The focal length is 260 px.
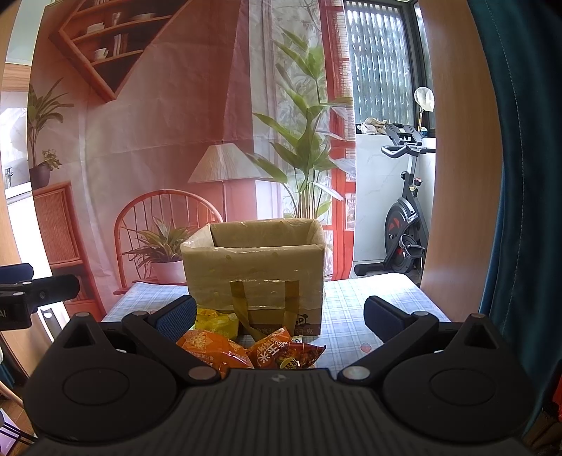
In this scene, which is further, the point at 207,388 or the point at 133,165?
the point at 133,165

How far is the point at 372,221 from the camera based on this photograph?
1.928 metres

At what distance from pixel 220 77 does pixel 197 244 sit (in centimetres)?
54.9

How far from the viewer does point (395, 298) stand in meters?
0.666

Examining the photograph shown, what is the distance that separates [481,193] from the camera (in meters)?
0.450

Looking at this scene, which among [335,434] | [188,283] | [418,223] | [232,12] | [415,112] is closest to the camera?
[335,434]

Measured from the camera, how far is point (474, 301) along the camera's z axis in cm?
47.4

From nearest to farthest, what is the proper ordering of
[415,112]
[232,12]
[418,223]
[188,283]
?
1. [188,283]
2. [232,12]
3. [418,223]
4. [415,112]

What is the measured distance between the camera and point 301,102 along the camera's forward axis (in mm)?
820

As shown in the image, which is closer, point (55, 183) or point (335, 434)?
point (335, 434)

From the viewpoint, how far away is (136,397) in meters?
0.043

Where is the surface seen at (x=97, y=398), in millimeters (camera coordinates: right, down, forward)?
(-40, 36, 39)

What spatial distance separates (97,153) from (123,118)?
0.470 ft

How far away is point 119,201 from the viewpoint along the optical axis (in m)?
0.755

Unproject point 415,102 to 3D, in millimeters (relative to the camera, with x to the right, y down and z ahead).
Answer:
(1109, -1052, 1705)

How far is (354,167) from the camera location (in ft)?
3.082

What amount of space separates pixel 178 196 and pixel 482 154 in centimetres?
86.1

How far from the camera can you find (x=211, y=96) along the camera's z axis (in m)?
0.739

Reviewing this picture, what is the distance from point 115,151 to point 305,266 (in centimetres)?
69.7

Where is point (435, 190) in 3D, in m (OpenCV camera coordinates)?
(0.457, -0.127, 0.657)

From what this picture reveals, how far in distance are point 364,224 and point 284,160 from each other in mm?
1264

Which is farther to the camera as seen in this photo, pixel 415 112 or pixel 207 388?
pixel 415 112

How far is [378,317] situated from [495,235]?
1.530 ft
